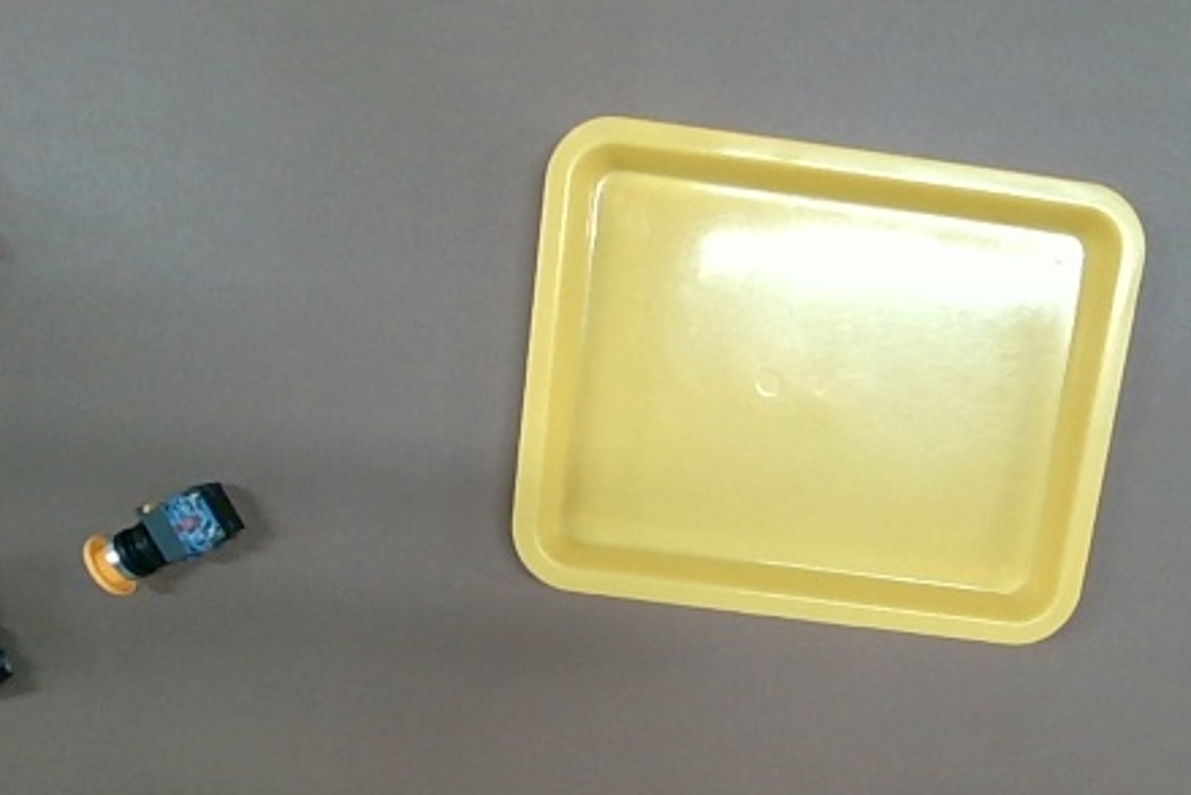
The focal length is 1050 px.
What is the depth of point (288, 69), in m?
0.585
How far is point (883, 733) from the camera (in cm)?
65.3
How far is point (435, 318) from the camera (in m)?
0.609
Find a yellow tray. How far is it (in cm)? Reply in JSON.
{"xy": [790, 595], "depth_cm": 61.2}
